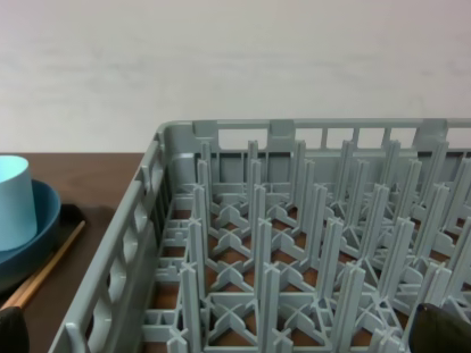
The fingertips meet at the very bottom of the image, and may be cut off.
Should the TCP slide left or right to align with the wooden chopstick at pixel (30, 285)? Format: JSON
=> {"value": "left"}
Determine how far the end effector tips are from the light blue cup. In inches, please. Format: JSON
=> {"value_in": 12.9}
